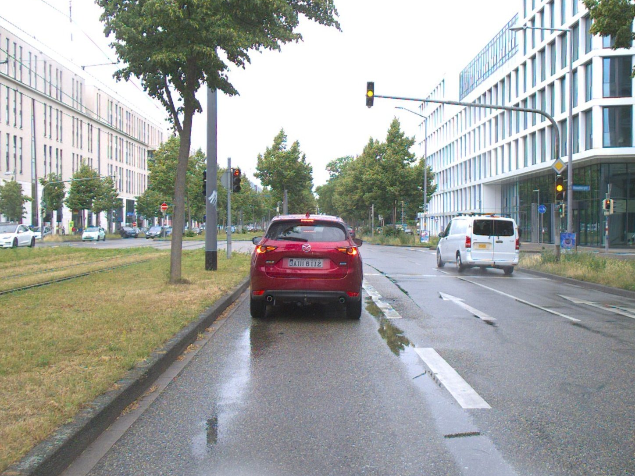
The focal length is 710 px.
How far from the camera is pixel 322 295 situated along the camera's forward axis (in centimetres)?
1098

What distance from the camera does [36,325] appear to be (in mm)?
9852

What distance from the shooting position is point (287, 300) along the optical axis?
36.7 feet

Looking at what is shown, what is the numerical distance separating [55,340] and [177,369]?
1733 mm

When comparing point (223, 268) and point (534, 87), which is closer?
point (223, 268)

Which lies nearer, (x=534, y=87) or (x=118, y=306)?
(x=118, y=306)

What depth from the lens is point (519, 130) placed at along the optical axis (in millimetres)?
69273

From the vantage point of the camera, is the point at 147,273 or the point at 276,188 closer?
the point at 147,273

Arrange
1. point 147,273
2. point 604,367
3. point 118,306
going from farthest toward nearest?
point 147,273 > point 118,306 > point 604,367

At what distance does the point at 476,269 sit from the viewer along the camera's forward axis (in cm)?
2227

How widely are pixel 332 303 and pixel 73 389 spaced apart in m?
6.09

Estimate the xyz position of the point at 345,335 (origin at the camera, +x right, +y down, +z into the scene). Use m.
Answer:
(0.39, 1.29, 9.85)

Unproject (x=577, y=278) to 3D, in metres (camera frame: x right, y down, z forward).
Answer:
(7.52, 1.11, 20.40)

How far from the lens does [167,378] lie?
6.99 metres

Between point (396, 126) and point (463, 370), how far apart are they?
63.8 m

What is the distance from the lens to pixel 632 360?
8324 mm

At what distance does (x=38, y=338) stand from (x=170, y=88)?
8.18m

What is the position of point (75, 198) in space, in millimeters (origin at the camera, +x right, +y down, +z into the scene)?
(-26867, -4167, 79150)

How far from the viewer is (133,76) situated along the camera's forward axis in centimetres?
1427

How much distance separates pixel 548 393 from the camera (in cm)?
655

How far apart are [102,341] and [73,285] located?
8.53 metres

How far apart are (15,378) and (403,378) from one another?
3686mm

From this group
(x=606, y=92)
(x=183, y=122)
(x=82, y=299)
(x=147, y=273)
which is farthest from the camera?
(x=606, y=92)
